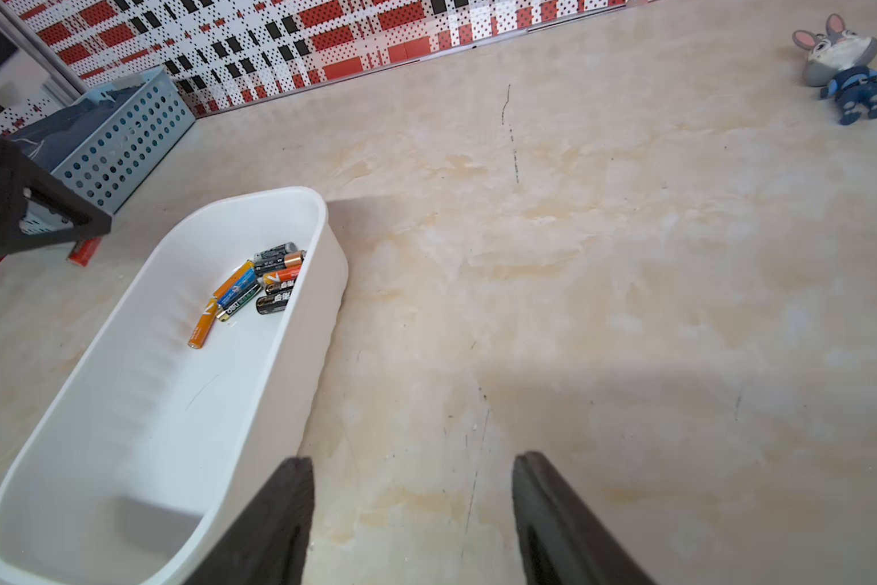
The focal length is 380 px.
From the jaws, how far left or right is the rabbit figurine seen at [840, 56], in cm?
right: 29.0 centimetres

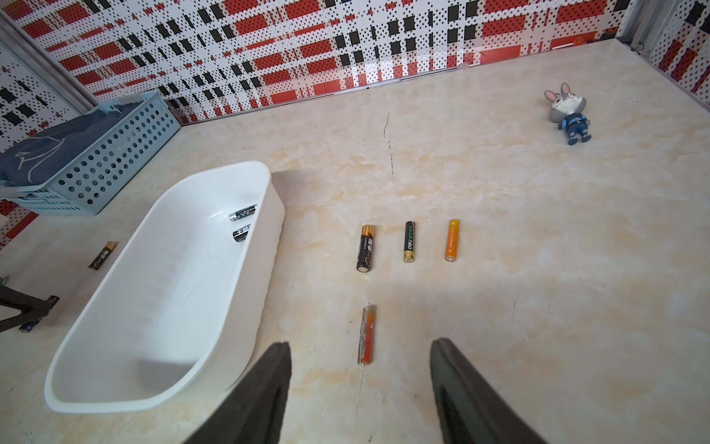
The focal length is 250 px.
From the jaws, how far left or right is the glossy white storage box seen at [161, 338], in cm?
left: 22.0 centimetres

